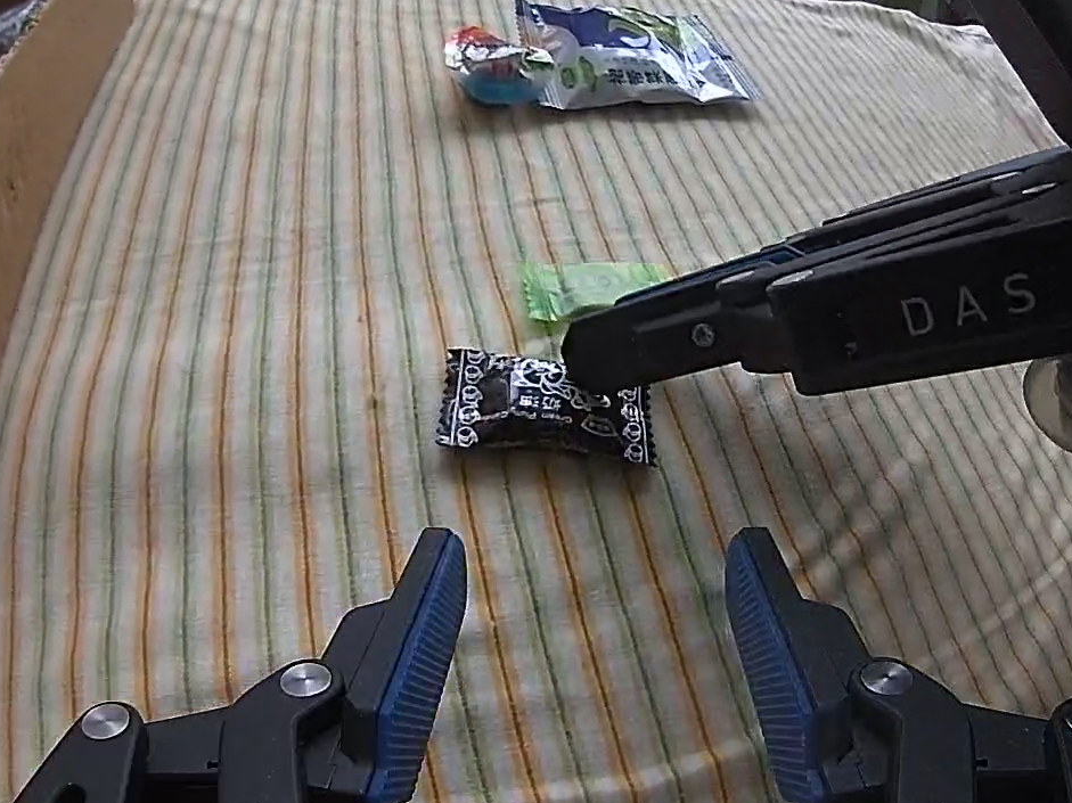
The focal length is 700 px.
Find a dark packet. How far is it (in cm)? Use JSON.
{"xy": [505, 401], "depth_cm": 15.9}
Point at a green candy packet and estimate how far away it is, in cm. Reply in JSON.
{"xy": [555, 293], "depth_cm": 19.5}
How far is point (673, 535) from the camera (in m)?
0.157
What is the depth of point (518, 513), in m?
0.153
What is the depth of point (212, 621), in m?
0.120
